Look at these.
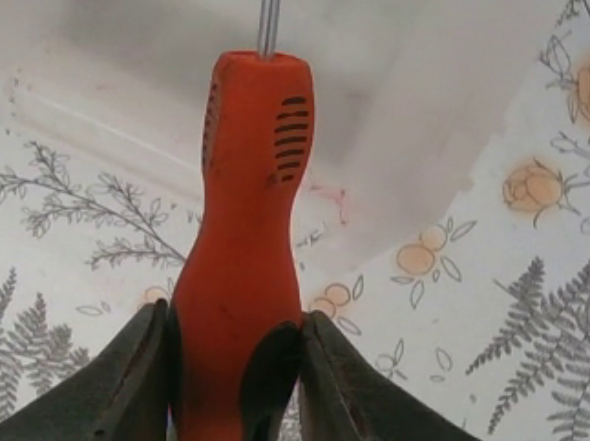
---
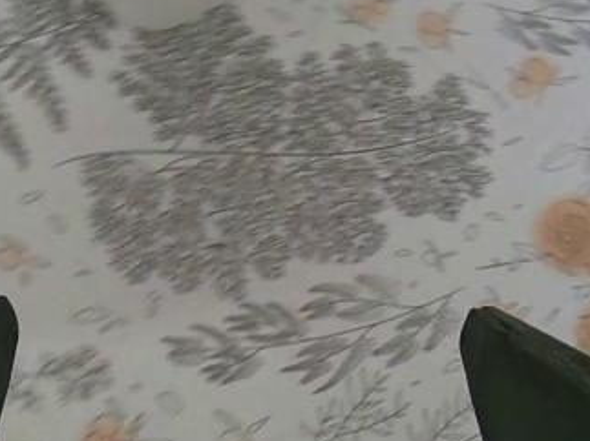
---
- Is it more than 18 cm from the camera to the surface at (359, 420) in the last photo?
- Yes.
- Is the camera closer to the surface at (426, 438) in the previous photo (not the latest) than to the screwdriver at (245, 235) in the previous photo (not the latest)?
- Yes.
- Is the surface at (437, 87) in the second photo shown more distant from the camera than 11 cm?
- Yes.
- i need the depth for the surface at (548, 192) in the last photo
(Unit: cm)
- 28.8 cm.
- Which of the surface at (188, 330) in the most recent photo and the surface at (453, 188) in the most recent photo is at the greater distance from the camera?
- The surface at (453, 188) in the most recent photo.
